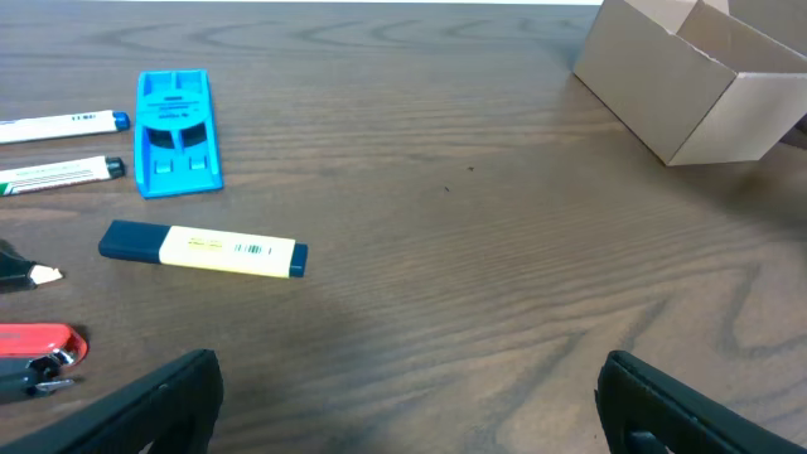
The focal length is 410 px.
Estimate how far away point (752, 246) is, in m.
0.348
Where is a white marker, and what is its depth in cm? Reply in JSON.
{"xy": [88, 124], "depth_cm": 30.6}
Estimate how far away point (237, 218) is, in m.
0.280
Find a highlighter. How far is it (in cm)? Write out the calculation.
Pixel: (139, 241)
Endpoints: (103, 238), (305, 260)
Span in the image = √((305 - 103)² + (260 - 238)²) = 203 px
Physical span ≈ 11.5 cm
Depth = focal length × physical span / span in the image = 410 × 11.5 / 203 = 23.2 cm
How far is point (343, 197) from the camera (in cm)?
30.9
